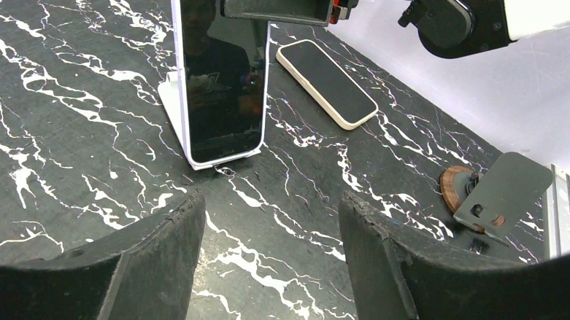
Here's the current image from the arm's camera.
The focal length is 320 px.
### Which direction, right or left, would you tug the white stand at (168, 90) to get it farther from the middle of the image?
left

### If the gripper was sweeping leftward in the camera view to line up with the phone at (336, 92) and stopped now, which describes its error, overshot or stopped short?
overshot

